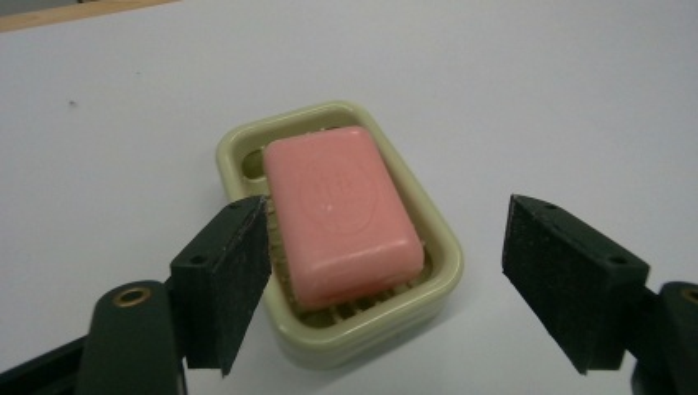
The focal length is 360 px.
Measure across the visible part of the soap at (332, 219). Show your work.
Actual size ≈ 8.0 cm
Endpoints: (297, 135), (365, 297)
Apparent size = sqrt((365 - 297)^2 + (297 - 135)^2) = 176 px
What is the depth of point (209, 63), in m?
0.265
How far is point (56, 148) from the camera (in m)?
0.213
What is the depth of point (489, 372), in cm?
15.6
